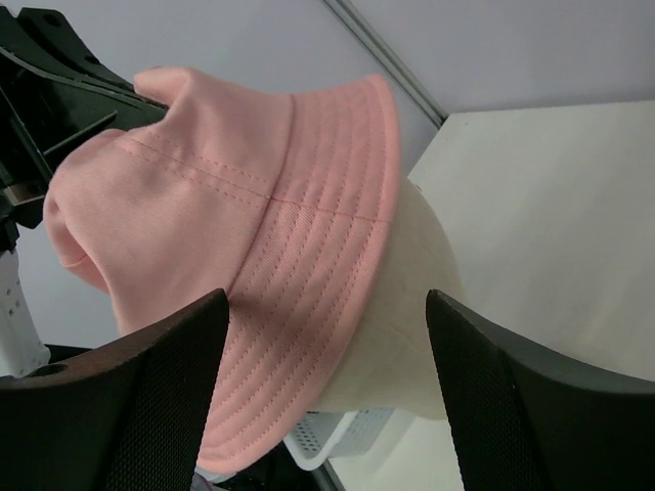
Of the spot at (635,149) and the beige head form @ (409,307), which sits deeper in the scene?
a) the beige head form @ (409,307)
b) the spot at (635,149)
b) the spot at (635,149)
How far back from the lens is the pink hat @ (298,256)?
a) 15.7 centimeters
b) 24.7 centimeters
a) 15.7 centimeters
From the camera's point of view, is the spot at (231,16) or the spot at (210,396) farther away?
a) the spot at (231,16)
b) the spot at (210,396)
a) the spot at (231,16)
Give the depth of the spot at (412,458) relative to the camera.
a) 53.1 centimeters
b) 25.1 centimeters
a) 53.1 centimeters
